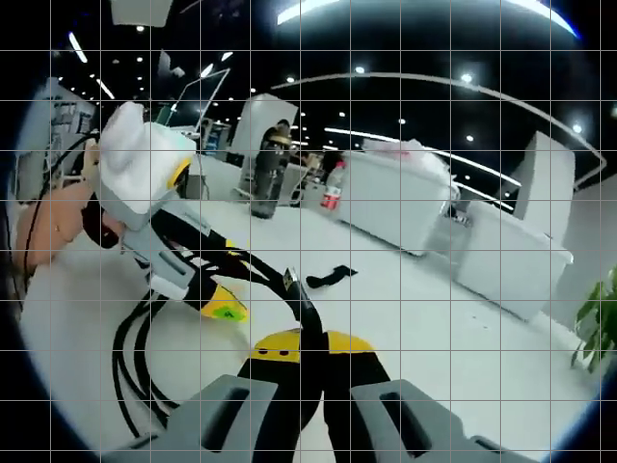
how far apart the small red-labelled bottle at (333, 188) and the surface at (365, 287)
The straight-line distance between the small red-labelled bottle at (333, 188) and the surface at (365, 287) is 54 cm.
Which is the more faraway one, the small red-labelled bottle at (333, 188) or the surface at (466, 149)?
Of the small red-labelled bottle at (333, 188) and the surface at (466, 149), the one with the larger depth is the surface at (466, 149).
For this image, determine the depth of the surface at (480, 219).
From the viewpoint of this photo, the surface at (480, 219) is 43 cm away.
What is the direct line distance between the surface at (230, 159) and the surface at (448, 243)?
The actual distance between the surface at (230, 159) and the surface at (448, 243) is close to 517 cm.
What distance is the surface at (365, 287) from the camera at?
Measured from the camera, the surface at (365, 287) is 32 cm away.
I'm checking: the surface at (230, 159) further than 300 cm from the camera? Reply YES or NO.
YES
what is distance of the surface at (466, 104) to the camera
Along the camera's viewing axis, the surface at (466, 104) is 222 cm out.
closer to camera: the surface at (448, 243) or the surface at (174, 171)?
Of the surface at (448, 243) and the surface at (174, 171), the lower depth value goes to the surface at (174, 171).
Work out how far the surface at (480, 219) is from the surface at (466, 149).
From the surface at (480, 219) to the surface at (466, 149) it is 472 cm.
